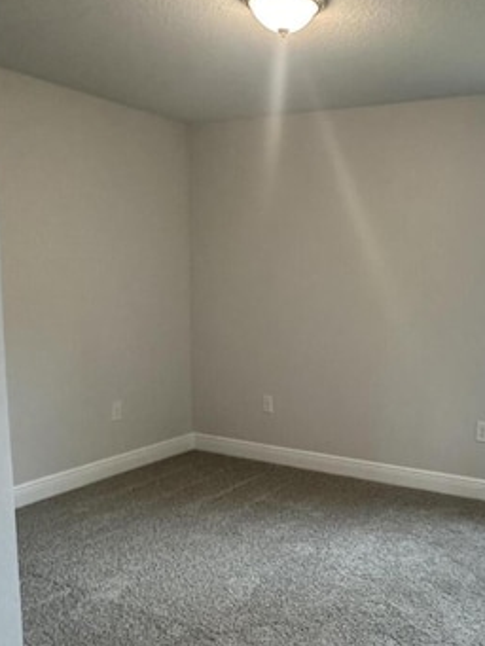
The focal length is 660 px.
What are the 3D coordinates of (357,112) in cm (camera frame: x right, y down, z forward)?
(78, -133, 425)

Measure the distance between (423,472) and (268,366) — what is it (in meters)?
1.38

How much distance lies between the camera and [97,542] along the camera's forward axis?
138 inches

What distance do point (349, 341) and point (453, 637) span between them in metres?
2.29

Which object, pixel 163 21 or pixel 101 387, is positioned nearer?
pixel 163 21

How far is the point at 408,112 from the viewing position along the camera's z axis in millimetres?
4029

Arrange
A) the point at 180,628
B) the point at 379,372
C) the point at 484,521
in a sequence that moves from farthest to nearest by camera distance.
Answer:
the point at 379,372, the point at 484,521, the point at 180,628

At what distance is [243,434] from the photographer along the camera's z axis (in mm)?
5008

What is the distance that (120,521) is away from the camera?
3776 millimetres

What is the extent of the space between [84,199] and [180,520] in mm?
2064

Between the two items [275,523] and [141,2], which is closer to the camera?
[141,2]

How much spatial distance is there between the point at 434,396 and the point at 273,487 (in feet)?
3.97

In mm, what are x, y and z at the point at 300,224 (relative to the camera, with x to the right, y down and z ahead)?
(440, -656, 4558)

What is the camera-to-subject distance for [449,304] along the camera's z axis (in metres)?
3.93

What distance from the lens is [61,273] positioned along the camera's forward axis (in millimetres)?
4308

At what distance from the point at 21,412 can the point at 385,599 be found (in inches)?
94.5

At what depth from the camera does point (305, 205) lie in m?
4.52

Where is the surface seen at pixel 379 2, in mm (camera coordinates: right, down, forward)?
(562, -1240, 2603)

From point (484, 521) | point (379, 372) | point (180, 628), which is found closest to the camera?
point (180, 628)

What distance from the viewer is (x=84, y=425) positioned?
4482 mm

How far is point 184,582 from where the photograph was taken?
3.00 metres

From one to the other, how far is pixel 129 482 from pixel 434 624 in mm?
2494
